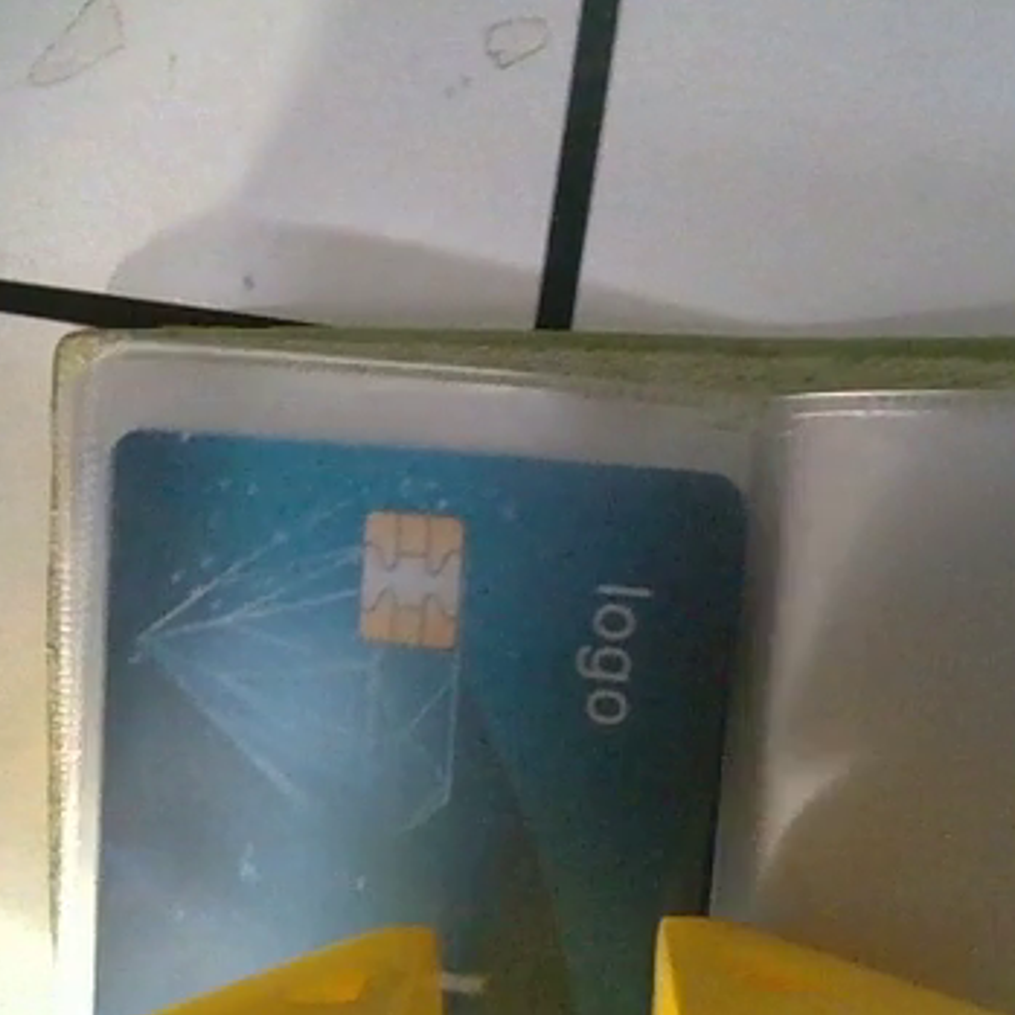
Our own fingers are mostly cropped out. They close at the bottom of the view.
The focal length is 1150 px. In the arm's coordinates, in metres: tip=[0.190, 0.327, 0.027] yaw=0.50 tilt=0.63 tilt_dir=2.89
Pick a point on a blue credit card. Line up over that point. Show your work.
Blue credit card: at (417, 687)
Going straight down, the gripper lands at: (589, 952)
Gap right in the image ≈ -0.015 m
Gap up in the image ≈ 0.023 m
Image right, in the arm's axes = (cos(yaw), sin(yaw)) = (cos(0.50), sin(0.50)) = (0.878, 0.479)
Image up, in the arm's axes = (-sin(yaw), cos(yaw)) = (-0.479, 0.878)
Move = gap right × image right + gap up × image up = -0.015 × (0.878, 0.479) + 0.023 × (-0.479, 0.878) = (-0.024, 0.013) m
Goal = tip + move = (0.190, 0.327) + (-0.024, 0.013) = (0.166, 0.340) m
Distance to move = √((-0.024)² + 0.013²) = 0.027 m
Already lined up (within 0.02 m)? 0.027 ≥ 0.02, so no
